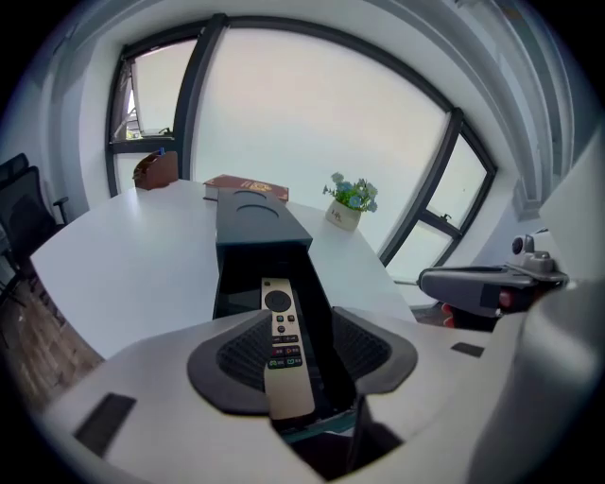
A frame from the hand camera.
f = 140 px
Q: Is the slim pale remote control at (x=279, y=339) at less than 3 in from the camera? (yes/no)
A: no
Q: Distance of pixel (x=279, y=301) from the lens in inches? Tell me briefly.
A: From the lens, pixel (x=279, y=301) is about 6.8 in away.
Q: I'm checking: pixel (x=201, y=220) further than 25 in from the camera? (yes/no)
A: no
Q: Is pixel (x=395, y=203) further away from the camera than pixel (x=299, y=356)? (yes/no)
A: yes
